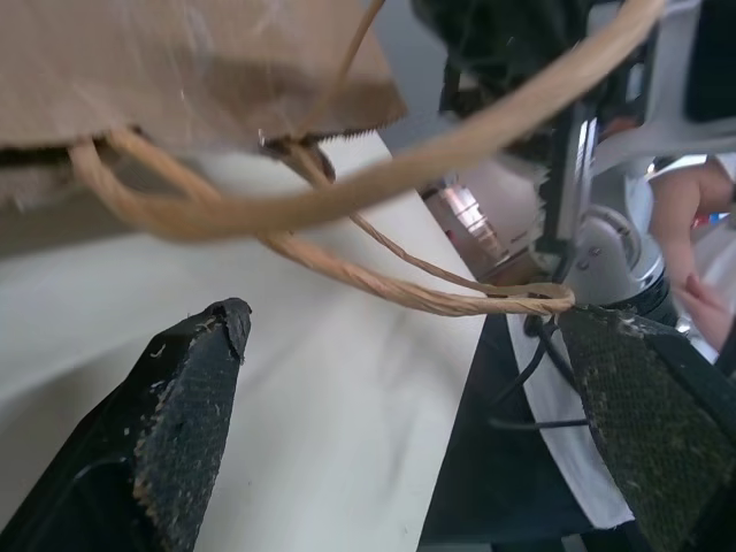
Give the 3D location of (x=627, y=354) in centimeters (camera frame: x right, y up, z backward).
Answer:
(4.4, -1.3, -7.7)

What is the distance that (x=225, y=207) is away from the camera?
0.233 ft

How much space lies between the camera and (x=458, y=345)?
38.0 centimetres

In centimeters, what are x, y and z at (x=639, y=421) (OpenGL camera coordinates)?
(4.4, -2.3, -7.3)

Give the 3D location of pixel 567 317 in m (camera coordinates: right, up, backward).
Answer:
(0.044, -0.009, -0.099)

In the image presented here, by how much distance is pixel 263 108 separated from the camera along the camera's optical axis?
136 millimetres

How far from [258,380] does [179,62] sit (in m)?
0.109

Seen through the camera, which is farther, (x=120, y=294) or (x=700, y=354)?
(x=120, y=294)

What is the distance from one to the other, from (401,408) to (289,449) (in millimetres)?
94

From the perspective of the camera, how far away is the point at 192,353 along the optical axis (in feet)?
0.236

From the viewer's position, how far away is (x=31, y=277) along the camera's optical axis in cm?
11.6

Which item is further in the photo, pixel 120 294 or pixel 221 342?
pixel 120 294

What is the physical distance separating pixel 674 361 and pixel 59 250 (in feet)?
0.482

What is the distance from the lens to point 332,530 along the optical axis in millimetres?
161

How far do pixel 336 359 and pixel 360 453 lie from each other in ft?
0.149

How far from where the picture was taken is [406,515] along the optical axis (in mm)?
199

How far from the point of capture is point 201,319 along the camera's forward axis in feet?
0.272

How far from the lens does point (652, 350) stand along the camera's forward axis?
0.072 m

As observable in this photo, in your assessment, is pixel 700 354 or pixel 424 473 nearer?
pixel 700 354

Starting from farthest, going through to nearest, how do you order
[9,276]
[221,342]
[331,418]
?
[331,418] → [9,276] → [221,342]

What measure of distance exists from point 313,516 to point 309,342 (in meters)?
0.075

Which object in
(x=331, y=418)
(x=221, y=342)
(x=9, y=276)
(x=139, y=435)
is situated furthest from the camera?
(x=331, y=418)

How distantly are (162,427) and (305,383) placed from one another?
13.1 cm
